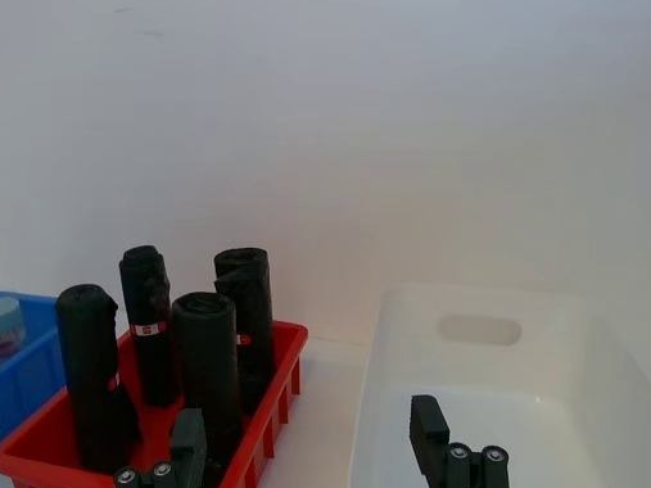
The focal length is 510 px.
**Between point (213,276) and point (144,280), what's closest to the camera? Return JSON.**
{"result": "point (144,280)"}

**What's the camera depth reading for point (176,5) in metres? Return JSON.**
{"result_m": 0.522}

**Could you tell me how far apart point (213,276) and point (176,5) really are in metres? Return JSON.**
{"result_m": 0.308}

**point (127,63) vs point (147,462), which is further away
Return JSON.**
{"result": "point (127,63)"}

**Please report the distance between the lens and point (494,204). Give it in metres. Return JSON.**
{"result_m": 0.522}

